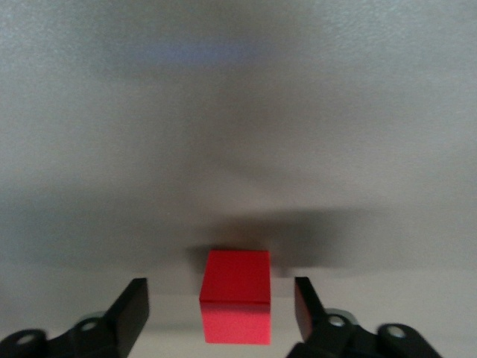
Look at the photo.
Measured in the wrist cam image, the red cube's vertical distance from the end effector's aim line is 0.4 inches up.
